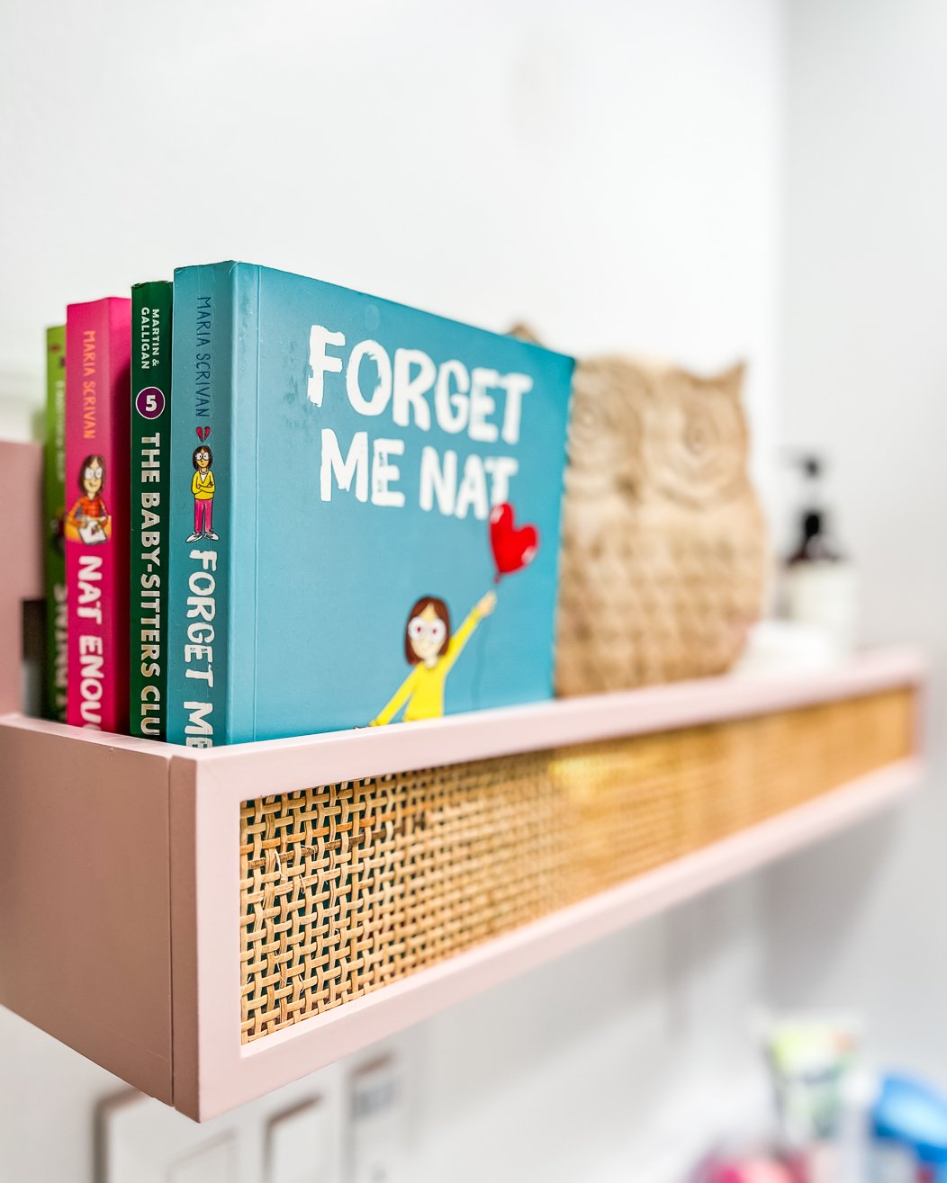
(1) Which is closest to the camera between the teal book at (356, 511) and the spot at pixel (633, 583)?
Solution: the teal book at (356, 511)
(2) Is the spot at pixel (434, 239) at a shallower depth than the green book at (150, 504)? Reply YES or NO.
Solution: NO
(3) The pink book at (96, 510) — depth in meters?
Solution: 0.491 m
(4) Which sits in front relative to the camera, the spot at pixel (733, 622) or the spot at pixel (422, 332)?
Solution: the spot at pixel (422, 332)
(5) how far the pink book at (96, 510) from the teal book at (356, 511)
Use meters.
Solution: 0.085 m
